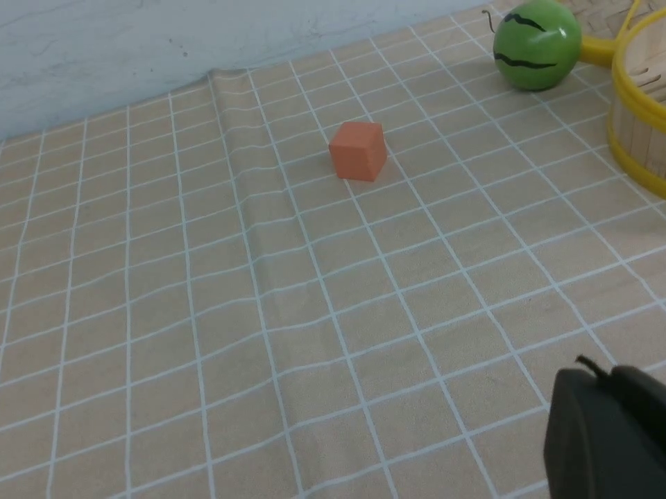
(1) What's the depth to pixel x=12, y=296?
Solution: 520 mm
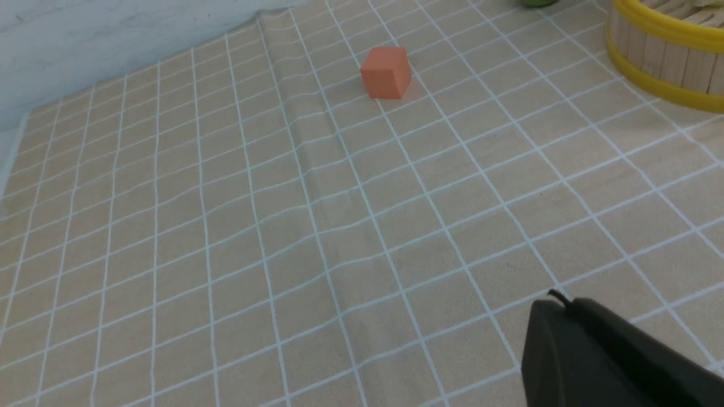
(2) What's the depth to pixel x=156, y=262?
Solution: 450 mm
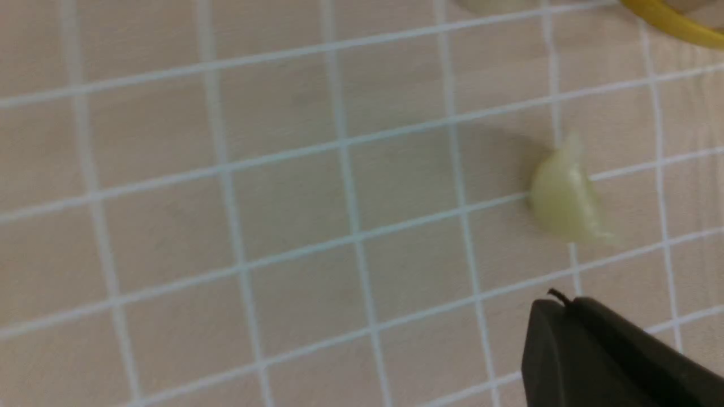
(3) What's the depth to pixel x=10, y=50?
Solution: 195 mm
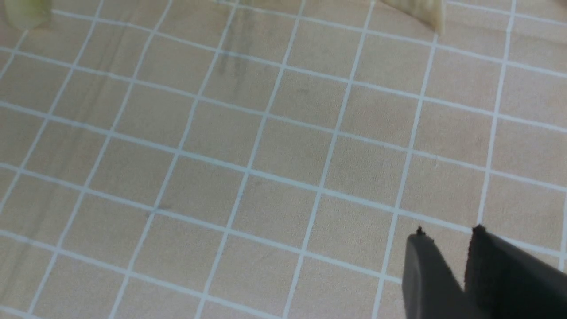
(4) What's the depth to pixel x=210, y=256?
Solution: 245 mm
